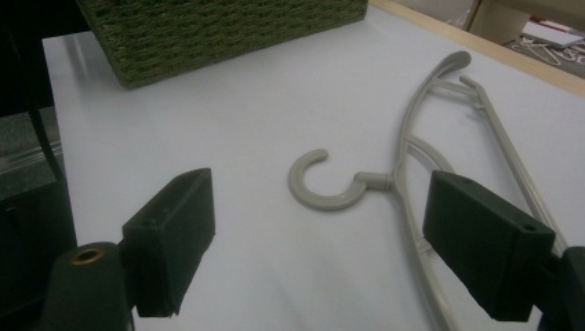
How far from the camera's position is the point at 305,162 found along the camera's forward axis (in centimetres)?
26.3

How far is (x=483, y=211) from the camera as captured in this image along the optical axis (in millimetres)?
76

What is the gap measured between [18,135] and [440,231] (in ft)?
5.433

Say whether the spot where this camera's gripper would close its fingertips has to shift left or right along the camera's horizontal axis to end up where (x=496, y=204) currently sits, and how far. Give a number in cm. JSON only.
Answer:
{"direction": "right", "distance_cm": 4.4}

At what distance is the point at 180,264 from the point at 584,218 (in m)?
0.296

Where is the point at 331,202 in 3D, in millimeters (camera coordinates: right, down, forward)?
(31, 29, 234)

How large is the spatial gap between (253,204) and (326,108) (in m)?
0.143

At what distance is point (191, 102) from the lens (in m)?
0.329

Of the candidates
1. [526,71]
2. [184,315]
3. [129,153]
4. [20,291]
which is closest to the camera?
[184,315]

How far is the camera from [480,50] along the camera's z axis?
444 mm

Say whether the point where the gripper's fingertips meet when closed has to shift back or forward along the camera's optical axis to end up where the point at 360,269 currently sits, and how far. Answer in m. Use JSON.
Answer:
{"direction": "forward", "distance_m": 0.089}

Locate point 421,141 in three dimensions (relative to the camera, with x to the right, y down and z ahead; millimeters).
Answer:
(118, -22, 273)

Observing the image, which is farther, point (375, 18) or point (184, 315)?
point (375, 18)

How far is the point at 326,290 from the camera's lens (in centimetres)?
19.2

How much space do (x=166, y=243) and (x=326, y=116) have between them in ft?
0.866

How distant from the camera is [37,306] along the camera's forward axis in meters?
0.214

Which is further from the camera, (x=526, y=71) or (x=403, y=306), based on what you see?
(x=526, y=71)

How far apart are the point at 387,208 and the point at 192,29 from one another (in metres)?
0.289

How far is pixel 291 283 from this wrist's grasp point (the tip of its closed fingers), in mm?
109

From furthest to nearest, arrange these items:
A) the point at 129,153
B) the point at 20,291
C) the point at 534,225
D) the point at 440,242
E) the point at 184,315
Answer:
the point at 129,153
the point at 20,291
the point at 184,315
the point at 440,242
the point at 534,225

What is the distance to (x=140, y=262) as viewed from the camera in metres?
0.066

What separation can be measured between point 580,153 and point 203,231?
349mm

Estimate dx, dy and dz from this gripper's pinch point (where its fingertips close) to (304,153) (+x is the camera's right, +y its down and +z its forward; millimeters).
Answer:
(2, -17, 165)

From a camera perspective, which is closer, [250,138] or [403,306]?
[403,306]

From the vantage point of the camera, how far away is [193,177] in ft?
0.292

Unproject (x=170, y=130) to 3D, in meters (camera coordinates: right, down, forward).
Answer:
(-0.121, -0.035, 0.298)

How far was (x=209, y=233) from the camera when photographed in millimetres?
92
